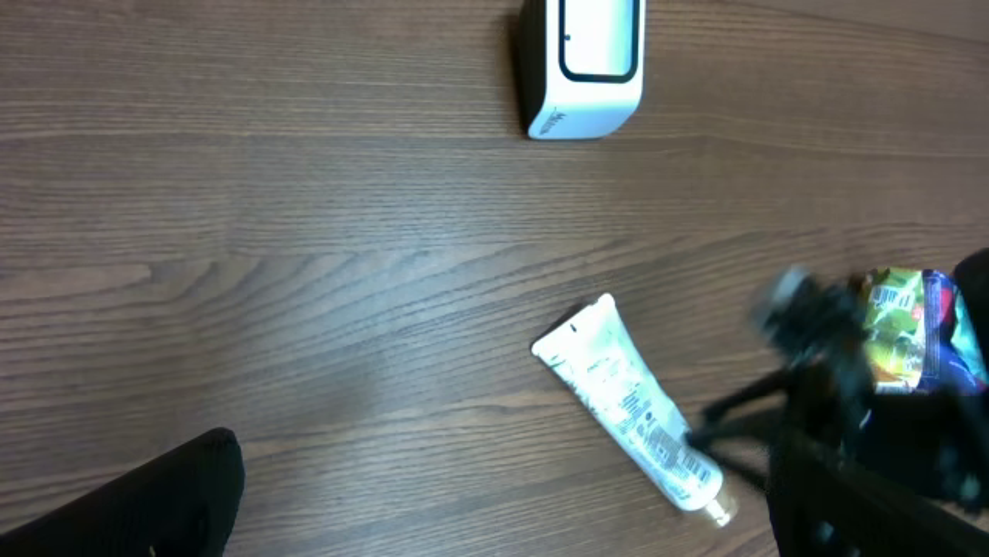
Q: lateral offset of the white Pantene tube at pixel (589, 350) from the end effector's fingertips. (Unit: cm) Answer in a sentence.
That's 7.5cm right.

Along the approach vector, what's the offset from the TCP to the white Pantene tube at pixel (589, 350)? (Unit: cm) Tell me briefly.
Around 27.5cm forward.

